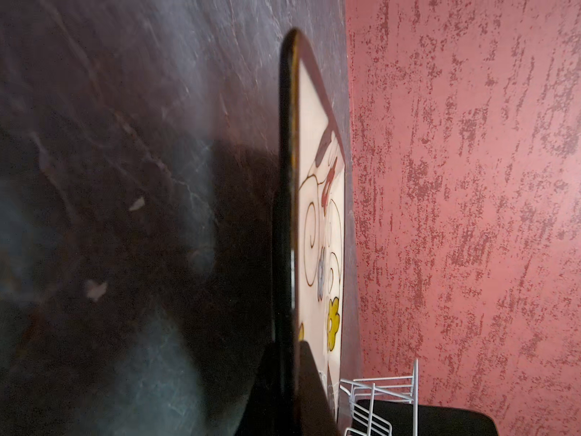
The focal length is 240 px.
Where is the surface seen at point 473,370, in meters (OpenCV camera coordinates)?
(0.414, 0.323, 0.564)

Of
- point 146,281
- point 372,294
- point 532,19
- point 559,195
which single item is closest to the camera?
point 146,281

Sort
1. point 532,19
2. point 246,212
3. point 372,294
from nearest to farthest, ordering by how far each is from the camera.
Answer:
point 246,212
point 532,19
point 372,294

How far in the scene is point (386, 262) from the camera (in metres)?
0.524

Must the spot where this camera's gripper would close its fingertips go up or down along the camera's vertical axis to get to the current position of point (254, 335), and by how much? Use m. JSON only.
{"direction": "down", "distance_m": 0.023}

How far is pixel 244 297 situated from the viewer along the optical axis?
151mm

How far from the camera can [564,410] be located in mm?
517

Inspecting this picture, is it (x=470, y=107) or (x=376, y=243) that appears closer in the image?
(x=470, y=107)

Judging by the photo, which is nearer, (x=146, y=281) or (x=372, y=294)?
(x=146, y=281)

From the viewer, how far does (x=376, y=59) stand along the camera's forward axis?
1.202 ft

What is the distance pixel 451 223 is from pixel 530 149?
5.53 inches

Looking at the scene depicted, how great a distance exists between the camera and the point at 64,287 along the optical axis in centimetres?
7.0

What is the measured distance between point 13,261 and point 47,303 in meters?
0.014

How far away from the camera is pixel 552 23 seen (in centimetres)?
28.5

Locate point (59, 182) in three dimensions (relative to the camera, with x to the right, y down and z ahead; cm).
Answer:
(-6.5, -0.9, 6.7)

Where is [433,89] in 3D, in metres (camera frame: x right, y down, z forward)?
(0.206, -0.174, 0.355)

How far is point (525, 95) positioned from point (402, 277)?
0.341m

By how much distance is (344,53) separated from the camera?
34.2 centimetres

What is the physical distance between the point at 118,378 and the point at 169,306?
26mm

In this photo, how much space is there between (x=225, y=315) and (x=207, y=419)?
0.049m

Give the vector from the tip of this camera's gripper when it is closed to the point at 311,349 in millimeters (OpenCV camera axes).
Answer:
(11, -2, 2)

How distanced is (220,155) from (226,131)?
0.042 feet

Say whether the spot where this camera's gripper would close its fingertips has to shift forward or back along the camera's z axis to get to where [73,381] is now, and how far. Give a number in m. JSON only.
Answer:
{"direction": "back", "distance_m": 0.021}

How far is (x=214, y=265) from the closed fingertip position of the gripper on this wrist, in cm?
5.6

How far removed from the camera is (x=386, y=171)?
436mm

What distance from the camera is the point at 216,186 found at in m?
0.124

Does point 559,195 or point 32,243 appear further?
point 559,195
